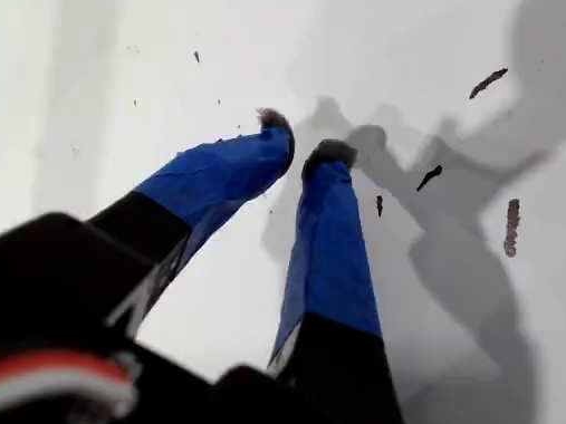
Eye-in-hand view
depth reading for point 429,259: 18.6 cm
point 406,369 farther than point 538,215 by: 3.2 cm
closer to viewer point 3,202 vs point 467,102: point 467,102
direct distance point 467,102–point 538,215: 4.2 cm
